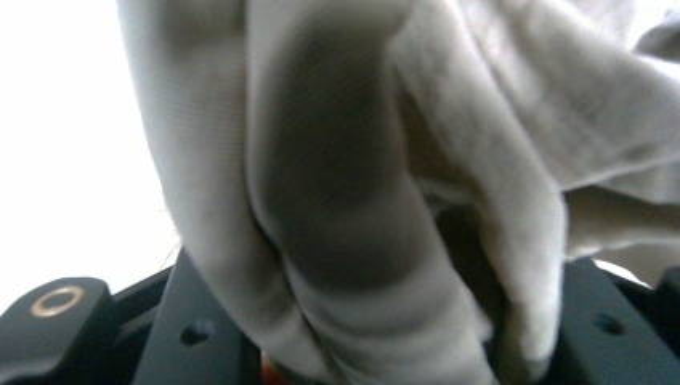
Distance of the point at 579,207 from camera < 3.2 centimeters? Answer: Nope
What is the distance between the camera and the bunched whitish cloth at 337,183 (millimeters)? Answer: Approx. 52 millimeters
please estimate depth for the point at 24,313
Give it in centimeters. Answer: Approx. 6.2 centimeters
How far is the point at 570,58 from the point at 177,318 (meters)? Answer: Approx. 0.081 meters
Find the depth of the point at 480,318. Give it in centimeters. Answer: Approx. 6.2 centimeters
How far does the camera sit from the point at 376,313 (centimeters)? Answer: Approx. 5.7 centimeters
